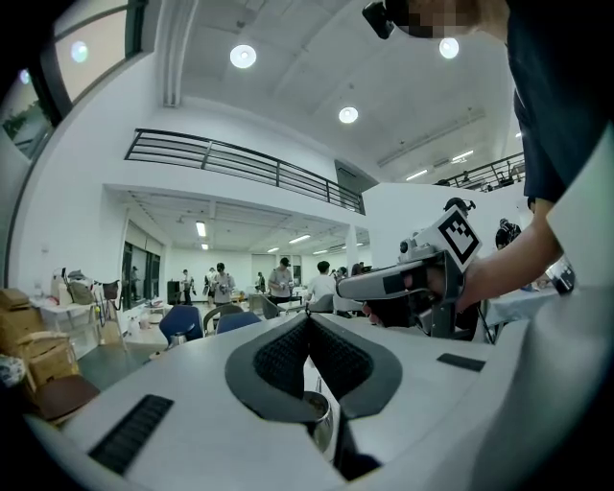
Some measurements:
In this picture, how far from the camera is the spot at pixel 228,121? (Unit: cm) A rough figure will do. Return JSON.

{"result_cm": 295}

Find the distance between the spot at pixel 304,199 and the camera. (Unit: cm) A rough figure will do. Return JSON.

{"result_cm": 356}

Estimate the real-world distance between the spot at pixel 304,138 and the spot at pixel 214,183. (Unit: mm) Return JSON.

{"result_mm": 3597}

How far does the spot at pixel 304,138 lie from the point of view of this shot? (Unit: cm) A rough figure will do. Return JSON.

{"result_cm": 438}

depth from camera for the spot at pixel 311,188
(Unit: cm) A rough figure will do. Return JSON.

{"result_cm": 423}

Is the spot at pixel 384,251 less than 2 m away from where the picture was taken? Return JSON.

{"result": false}

